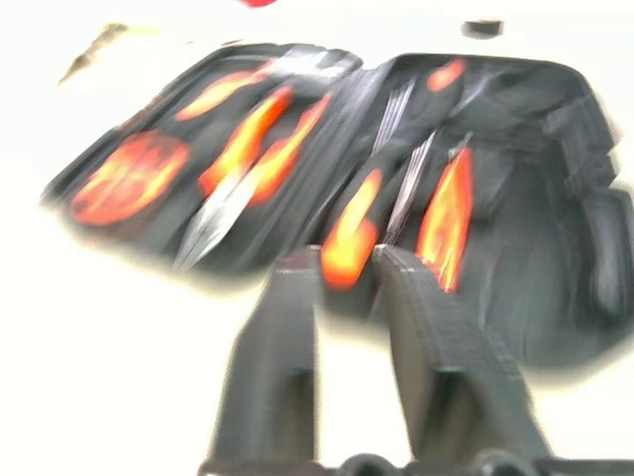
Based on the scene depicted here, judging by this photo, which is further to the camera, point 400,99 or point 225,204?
point 400,99

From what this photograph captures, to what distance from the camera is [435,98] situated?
0.828ft

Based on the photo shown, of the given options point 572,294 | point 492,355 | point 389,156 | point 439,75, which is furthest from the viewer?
point 439,75

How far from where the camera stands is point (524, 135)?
230 mm

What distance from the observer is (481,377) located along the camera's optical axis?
0.062m

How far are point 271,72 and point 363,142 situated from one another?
0.342 ft

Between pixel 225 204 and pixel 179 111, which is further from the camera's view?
pixel 179 111

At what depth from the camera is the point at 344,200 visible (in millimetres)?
198

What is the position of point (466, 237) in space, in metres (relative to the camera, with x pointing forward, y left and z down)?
(0.187, -0.072, -0.001)

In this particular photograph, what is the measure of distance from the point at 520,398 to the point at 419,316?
0.066ft

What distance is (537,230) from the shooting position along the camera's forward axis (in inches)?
7.39

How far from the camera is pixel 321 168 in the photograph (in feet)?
0.703

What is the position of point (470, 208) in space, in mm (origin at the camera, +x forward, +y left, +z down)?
(196, -77, -15)

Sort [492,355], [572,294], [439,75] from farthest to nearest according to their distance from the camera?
[439,75] > [572,294] > [492,355]

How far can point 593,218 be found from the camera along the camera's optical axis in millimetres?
182

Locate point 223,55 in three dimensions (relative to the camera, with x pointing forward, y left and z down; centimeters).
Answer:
(30.9, 7.3, -14.6)

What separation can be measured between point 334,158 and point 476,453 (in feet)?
0.581

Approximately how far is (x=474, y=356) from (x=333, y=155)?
170 mm

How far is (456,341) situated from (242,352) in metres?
0.036

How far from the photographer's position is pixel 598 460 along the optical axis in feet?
0.172

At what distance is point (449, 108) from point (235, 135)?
0.135m

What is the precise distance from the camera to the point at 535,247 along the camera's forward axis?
18.2 centimetres

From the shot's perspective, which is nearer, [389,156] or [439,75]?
[389,156]
